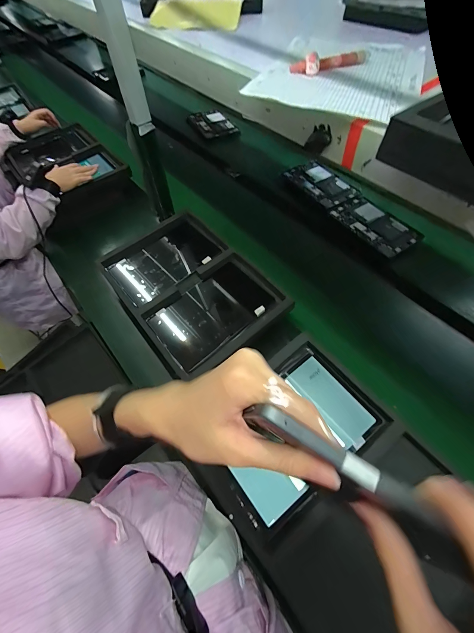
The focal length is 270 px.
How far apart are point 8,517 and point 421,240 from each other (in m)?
1.076

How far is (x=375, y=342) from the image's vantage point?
2.373ft

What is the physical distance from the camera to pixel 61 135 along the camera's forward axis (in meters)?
1.098

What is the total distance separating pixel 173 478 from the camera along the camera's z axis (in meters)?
0.477

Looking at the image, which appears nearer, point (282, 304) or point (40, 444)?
point (40, 444)

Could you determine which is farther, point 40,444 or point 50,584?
point 40,444

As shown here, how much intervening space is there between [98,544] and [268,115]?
520 millimetres

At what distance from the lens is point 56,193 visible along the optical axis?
0.842 metres

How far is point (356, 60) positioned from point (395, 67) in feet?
0.191

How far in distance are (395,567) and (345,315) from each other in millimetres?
662

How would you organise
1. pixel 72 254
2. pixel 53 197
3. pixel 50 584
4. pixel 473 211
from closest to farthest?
pixel 50 584 → pixel 473 211 → pixel 53 197 → pixel 72 254

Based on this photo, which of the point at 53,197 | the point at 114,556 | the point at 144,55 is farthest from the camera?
the point at 53,197

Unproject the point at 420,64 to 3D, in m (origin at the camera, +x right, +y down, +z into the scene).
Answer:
(0.275, -0.377, 0.411)

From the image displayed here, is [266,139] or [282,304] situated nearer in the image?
[282,304]

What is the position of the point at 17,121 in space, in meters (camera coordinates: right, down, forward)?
(-0.810, -0.719, 1.011)

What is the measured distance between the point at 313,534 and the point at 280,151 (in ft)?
4.601

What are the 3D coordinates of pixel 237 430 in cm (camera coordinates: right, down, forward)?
(0.1, 6.7, 16.2)

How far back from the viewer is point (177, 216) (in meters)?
0.778

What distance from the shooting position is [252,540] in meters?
0.396

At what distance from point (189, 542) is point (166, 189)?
858 mm

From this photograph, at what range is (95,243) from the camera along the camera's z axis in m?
1.063

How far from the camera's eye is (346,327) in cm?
75.5

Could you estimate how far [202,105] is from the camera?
1305 millimetres
